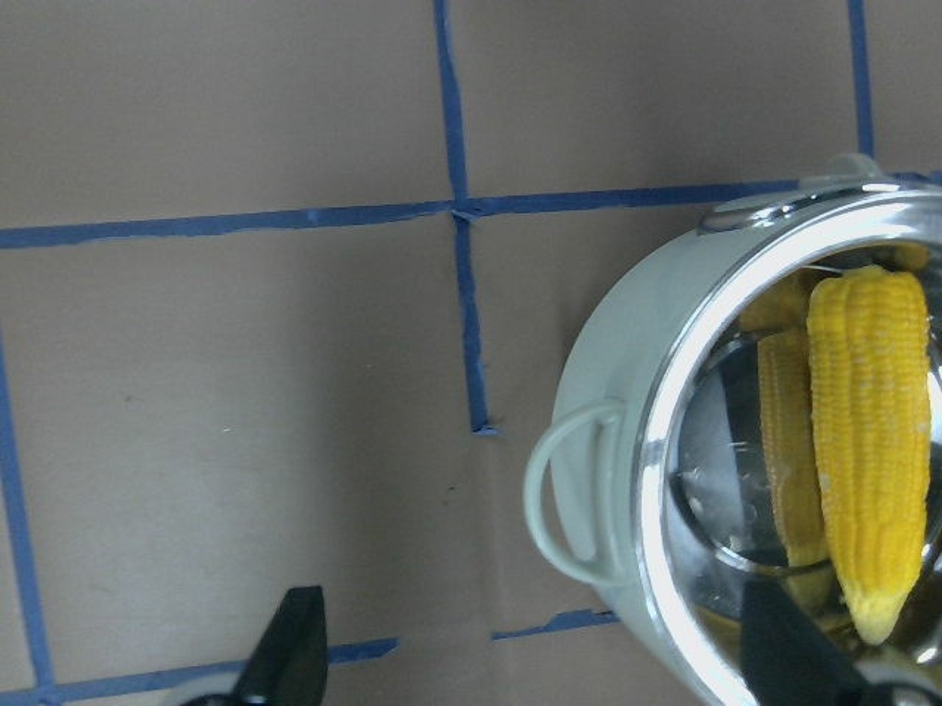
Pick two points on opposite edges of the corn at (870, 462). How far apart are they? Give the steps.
True size ≈ 18.1 cm
Edge pixels: (865, 268), (876, 643)
Apparent size = sqrt((876 - 865)^2 + (643 - 268)^2) = 375 px
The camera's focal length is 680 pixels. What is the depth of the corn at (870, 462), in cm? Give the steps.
Distance = focal length * true size / apparent size = 680 * 18.1 / 375 = 32.8 cm
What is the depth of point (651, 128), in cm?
39.2
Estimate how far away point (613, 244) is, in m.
0.394
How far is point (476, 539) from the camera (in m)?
0.396
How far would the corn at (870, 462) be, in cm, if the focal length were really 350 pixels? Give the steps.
Distance = focal length * true size / apparent size = 350 * 18.1 / 375 = 16.9 cm
